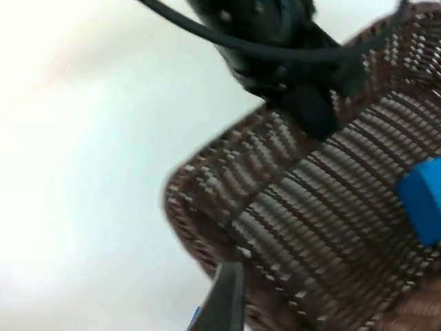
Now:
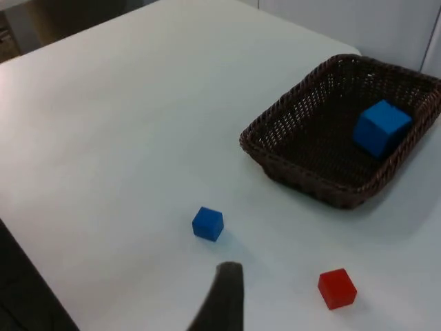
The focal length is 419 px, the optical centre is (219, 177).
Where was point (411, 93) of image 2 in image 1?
out of view
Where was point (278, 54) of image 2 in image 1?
out of view
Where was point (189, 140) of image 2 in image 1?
[184, 157]
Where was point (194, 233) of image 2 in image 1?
out of view
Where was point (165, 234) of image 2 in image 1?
out of view
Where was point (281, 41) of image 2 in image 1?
out of view
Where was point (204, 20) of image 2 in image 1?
out of view
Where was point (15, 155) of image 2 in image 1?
out of view
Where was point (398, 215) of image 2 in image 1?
out of view
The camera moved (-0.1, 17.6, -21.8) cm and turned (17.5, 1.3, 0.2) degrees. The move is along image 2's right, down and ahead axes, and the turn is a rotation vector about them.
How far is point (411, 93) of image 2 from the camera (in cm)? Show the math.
Same point in image 1: out of view, so can't triangulate
Depth by eye ≈ 64.6 cm
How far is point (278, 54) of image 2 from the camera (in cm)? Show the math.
Same point in image 1: out of view, so can't triangulate
Depth by eye ≈ 83.1 cm
